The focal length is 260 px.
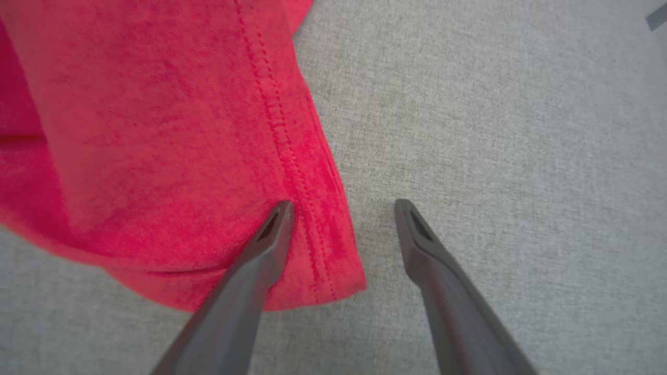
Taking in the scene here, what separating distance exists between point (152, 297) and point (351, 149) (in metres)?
0.090

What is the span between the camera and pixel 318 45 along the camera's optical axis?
11.3 cm

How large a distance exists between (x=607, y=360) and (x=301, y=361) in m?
0.143

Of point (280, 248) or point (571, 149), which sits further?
point (571, 149)

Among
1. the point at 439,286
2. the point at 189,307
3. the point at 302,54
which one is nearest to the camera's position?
the point at 439,286

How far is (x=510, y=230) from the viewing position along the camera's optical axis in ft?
0.365

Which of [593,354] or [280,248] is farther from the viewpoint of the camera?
[593,354]

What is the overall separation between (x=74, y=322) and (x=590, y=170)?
0.232 meters

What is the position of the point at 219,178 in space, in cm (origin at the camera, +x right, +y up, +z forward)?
(-4.3, 0.3, 9.7)

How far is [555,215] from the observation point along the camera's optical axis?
4.61 inches

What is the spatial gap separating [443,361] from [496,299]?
5.8cm

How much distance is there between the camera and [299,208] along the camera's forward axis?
99mm

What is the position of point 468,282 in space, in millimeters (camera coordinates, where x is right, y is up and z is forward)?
(36, -25, 67)

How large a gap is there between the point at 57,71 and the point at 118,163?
1.77 inches

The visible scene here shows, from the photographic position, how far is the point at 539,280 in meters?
0.110

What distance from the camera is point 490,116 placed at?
122 mm

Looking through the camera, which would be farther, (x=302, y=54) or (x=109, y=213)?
(x=302, y=54)

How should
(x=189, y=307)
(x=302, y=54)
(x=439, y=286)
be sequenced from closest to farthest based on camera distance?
(x=439, y=286) < (x=189, y=307) < (x=302, y=54)

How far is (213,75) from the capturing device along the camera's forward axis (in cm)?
10.2

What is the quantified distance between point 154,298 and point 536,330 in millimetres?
152

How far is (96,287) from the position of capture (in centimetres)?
8.3

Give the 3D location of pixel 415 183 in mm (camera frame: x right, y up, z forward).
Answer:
(34, 1, 107)

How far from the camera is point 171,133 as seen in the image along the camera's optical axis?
3.82 inches
